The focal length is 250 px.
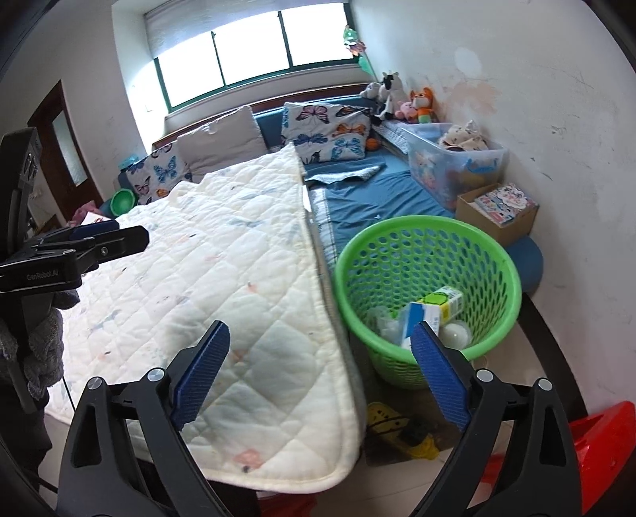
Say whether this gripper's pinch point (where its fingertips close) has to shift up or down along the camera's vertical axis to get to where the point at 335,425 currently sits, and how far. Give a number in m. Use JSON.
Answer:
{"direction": "down", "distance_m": 0.098}

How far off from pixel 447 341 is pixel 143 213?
84.2 cm

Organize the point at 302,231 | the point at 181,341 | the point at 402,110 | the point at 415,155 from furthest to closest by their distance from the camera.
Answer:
the point at 402,110
the point at 415,155
the point at 302,231
the point at 181,341

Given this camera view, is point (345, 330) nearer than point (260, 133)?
Yes

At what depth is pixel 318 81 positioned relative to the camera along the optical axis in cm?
187.2

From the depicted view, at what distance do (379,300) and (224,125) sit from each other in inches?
60.26

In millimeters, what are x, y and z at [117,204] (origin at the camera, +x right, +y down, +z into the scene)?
(-1698, -436, 1507)

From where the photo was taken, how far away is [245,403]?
18.6cm

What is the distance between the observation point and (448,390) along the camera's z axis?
2.70 inches

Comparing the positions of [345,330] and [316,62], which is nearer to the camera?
[345,330]

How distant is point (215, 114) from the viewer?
185.5cm

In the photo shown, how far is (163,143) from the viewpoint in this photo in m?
1.696

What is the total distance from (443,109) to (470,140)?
454 millimetres

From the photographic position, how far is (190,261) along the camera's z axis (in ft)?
1.185

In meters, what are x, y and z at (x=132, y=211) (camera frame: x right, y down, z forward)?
(-0.633, -0.153, 0.642)

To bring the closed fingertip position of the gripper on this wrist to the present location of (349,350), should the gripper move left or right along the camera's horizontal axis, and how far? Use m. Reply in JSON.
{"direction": "right", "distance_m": 0.029}

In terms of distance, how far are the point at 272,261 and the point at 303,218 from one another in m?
0.107

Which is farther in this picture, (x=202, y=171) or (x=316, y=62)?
(x=316, y=62)

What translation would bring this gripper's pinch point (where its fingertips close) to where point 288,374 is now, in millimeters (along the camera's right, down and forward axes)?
(-29, 70, 75)

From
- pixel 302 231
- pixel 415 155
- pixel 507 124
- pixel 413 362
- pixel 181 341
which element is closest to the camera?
pixel 413 362

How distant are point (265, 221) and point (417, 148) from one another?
82.3cm

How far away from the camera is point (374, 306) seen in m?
0.470

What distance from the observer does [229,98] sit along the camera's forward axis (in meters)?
1.868

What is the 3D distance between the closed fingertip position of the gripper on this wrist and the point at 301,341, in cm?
11.1

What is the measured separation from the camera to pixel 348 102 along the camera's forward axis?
1.474 m

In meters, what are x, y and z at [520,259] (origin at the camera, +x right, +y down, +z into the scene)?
(0.661, 0.010, 0.606)

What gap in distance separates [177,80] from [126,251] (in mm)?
2803
